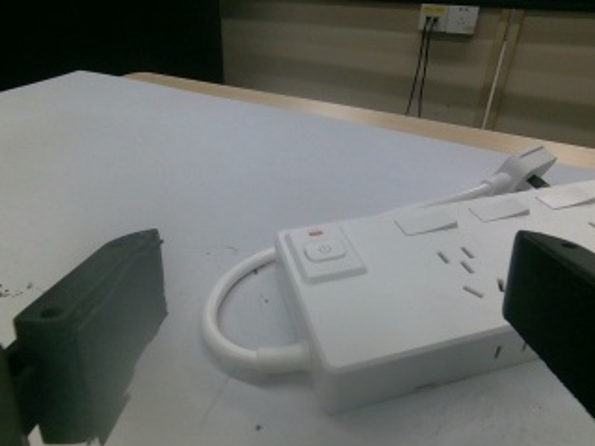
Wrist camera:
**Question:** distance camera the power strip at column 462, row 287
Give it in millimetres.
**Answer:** Around 168 mm.

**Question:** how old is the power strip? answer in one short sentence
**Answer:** i can't tell its age from the photo.

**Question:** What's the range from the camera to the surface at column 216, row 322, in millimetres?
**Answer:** Around 178 mm.

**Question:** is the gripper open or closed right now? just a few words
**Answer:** it's open

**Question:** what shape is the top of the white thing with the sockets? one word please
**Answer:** rectangular

